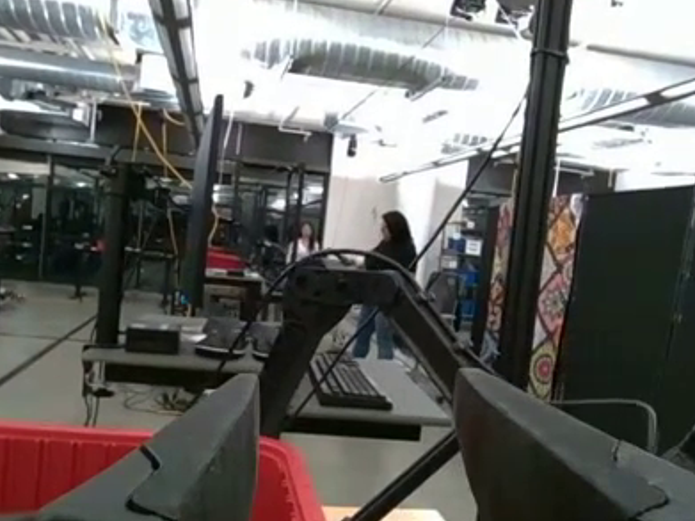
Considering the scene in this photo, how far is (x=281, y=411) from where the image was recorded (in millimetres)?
679

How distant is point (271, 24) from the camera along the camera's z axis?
4.063m

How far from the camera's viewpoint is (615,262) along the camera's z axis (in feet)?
11.285

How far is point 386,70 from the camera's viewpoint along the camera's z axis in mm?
4434

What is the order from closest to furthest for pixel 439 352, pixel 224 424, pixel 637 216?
pixel 224 424 < pixel 439 352 < pixel 637 216

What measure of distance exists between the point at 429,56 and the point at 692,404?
9.231 feet

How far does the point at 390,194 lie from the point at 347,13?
2.168 metres

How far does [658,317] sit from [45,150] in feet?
17.273

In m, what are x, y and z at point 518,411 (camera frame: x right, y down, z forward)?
(0.025, 0.022, 0.085)

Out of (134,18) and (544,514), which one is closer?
(544,514)

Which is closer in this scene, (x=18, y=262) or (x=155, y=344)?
(x=155, y=344)

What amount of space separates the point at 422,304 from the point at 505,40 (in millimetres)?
4225

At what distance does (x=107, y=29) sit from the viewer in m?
4.030

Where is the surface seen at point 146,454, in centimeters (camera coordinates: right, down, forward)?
(-2.5, 2.4, 6.9)

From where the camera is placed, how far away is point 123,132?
5607 mm

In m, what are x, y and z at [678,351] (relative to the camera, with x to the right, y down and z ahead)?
(1.617, 0.449, 2.934)

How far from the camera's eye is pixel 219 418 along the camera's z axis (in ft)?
0.263

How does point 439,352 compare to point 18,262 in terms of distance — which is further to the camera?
point 18,262

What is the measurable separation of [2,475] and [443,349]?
0.441 meters

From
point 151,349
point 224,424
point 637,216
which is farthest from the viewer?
point 637,216

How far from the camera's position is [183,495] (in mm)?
59

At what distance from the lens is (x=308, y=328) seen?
24.52 inches

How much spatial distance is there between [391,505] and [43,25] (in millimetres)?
4584
